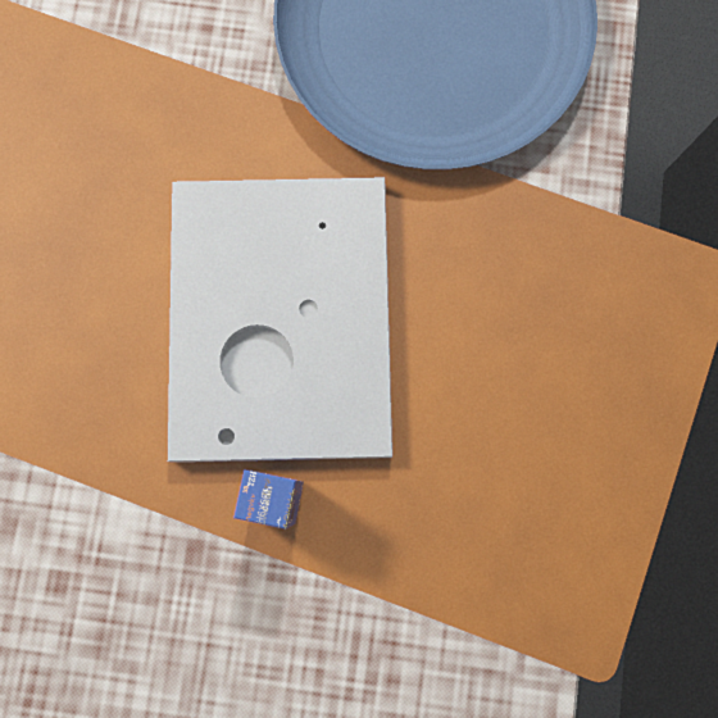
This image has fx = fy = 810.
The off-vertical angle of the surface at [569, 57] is 68°.
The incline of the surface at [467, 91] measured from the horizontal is 0°.
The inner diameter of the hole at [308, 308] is 1.1 centimetres.
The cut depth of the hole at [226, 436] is 0.8 centimetres.
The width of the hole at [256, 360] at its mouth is 4.3 centimetres.
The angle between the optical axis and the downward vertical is 9°.
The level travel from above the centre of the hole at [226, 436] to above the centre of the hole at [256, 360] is 4.7 centimetres.
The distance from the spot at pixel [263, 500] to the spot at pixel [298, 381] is 8.4 centimetres.
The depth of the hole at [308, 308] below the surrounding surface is 0.3 centimetres.
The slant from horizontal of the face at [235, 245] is 0°.
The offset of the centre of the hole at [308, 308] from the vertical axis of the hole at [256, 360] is 4.3 centimetres.
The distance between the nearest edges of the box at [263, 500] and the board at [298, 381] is 0.7 centimetres.
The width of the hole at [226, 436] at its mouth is 1.0 centimetres.
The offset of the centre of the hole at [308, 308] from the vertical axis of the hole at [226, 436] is 8.8 centimetres.
